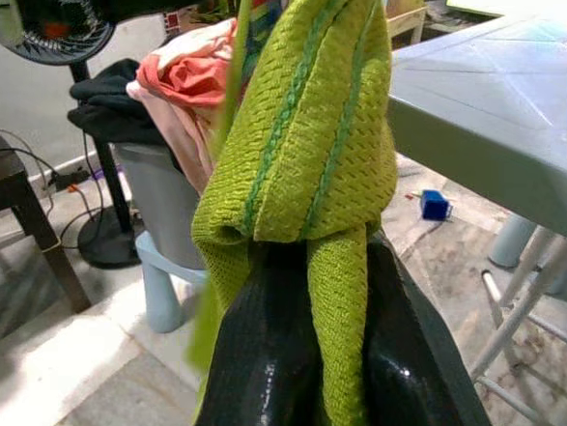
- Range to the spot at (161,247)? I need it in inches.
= 31.3
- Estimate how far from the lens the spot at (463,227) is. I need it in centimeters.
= 130.9
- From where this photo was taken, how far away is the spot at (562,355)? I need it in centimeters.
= 96.7
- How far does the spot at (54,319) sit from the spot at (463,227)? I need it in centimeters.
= 125.0
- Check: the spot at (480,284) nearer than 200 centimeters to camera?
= yes
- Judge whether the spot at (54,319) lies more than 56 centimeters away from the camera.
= yes
